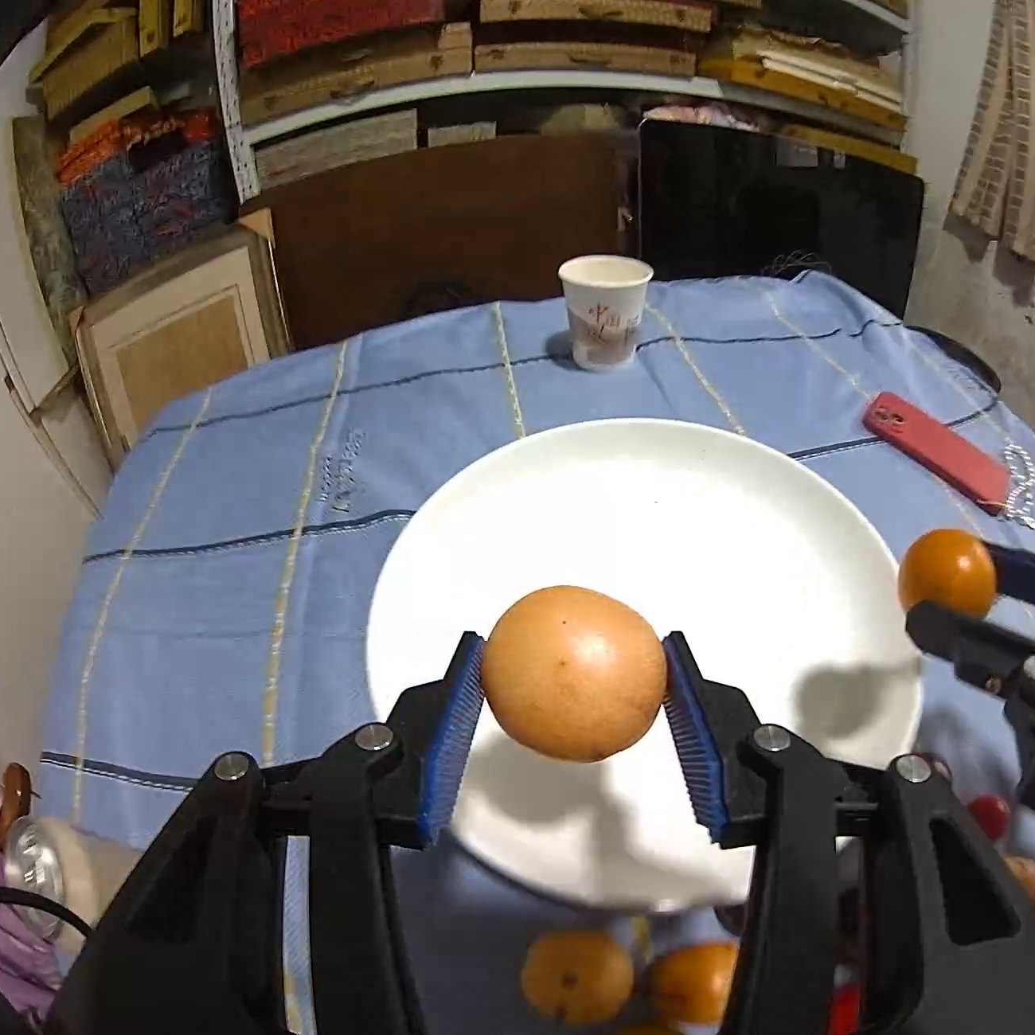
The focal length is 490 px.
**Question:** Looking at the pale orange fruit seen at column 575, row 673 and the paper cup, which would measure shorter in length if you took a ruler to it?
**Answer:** the pale orange fruit

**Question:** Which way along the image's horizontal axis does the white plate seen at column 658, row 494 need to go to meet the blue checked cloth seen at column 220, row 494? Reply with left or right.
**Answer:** left

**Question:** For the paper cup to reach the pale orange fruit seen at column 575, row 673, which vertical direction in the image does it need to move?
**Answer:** down

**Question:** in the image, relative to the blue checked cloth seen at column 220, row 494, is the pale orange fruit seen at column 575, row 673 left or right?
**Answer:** right

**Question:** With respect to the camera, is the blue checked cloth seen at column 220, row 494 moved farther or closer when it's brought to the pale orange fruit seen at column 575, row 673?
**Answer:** closer

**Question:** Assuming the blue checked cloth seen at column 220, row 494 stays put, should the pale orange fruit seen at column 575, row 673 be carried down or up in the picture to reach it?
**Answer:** up

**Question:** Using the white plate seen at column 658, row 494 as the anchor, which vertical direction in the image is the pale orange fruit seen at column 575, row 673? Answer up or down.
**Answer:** down

